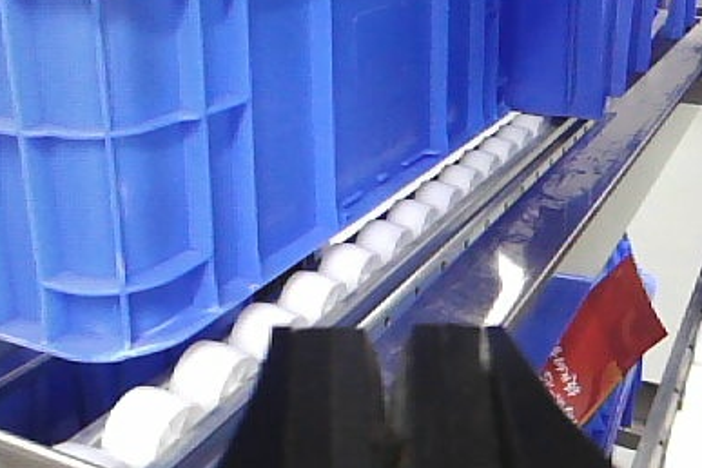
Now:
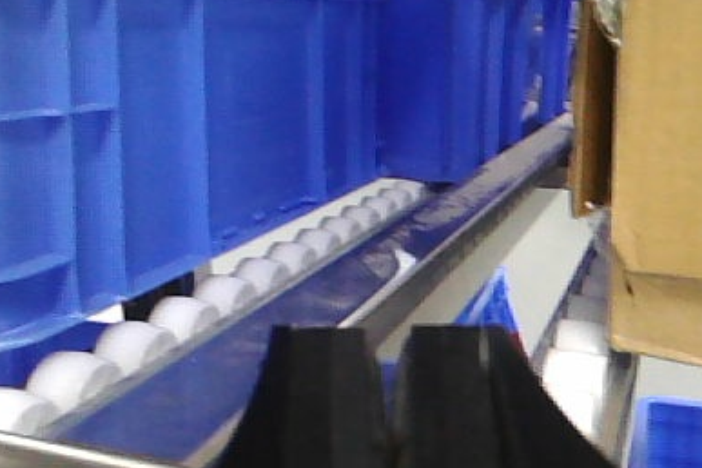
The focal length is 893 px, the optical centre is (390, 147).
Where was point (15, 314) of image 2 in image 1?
[159, 315]
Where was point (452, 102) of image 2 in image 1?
[579, 33]
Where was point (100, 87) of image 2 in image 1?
[233, 81]
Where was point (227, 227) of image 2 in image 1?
[353, 193]
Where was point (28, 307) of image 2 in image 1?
[170, 306]
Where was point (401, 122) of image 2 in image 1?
[524, 53]
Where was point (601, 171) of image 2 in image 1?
out of view
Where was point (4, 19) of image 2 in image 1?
[140, 28]
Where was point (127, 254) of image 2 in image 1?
[260, 240]
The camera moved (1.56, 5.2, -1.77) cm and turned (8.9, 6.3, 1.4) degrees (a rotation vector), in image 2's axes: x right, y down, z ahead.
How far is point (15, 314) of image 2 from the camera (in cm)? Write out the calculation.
Match in image 1: (159, 315)
Lens distortion: small
With the camera's turn undone = (159, 315) rotated by (-8.9, -6.3, -1.4) degrees = (44, 481)
Disparity in y = 481 − 314 = 167 px
Pixels from centre = 481 − 147 = 334 px
Depth = (focal length × move down − pixels from centre × move ahead) ÷ disparity = (893 × 5.2 − 334 × (-1.77)) ÷ 167 = (4643.6 − (-591.18)) ÷ 167 = 5234.78 ÷ 167 = 31.3 cm
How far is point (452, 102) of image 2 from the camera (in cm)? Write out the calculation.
Match in image 1: (579, 33)
Lens distortion: small
With the camera's turn undone = (579, 33) rotated by (-8.9, -6.3, -1.4) degrees = (476, 170)
Disparity in y = 170 − 102 = 68 px
Pixels from centre = 170 − 147 = 23 px
Depth = (focal length × move down − pixels from centre × move ahead) ÷ disparity = (893 × 5.2 − 23 × (-1.77)) ÷ 68 = (4643.6 − (-40.71)) ÷ 68 = 4684.31 ÷ 68 = 68.9 cm
